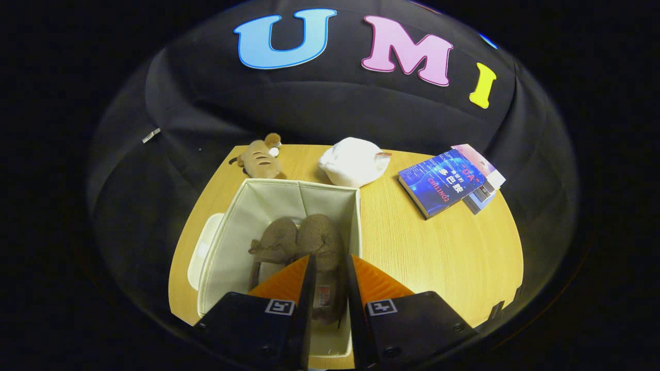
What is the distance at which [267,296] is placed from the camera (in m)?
0.076

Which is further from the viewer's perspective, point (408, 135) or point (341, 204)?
point (408, 135)

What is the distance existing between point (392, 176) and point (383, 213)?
0.151 meters

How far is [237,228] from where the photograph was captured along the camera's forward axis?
0.231 m

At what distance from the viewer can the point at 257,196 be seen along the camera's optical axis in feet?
0.910

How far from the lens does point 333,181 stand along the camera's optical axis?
442 millimetres

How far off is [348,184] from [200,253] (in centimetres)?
47.3

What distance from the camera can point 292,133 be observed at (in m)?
0.600

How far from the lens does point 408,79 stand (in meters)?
0.408

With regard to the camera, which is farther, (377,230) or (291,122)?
(291,122)

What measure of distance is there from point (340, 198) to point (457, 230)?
1.214 feet

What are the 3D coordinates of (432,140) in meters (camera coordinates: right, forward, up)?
(0.438, 0.634, 0.266)

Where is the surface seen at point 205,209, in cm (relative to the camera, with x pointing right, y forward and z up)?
(-42.6, 43.8, -6.8)

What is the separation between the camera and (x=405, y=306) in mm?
60

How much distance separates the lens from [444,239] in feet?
1.169

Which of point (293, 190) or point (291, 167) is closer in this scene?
point (293, 190)

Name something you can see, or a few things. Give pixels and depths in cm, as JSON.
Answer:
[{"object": "wooden table", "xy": [439, 247], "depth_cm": 34.5}, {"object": "open cream fabric storage box", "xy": [234, 222], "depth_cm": 22.4}, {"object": "plush toy", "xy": [260, 159], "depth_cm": 44.9}]

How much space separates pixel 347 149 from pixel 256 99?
16.12 inches
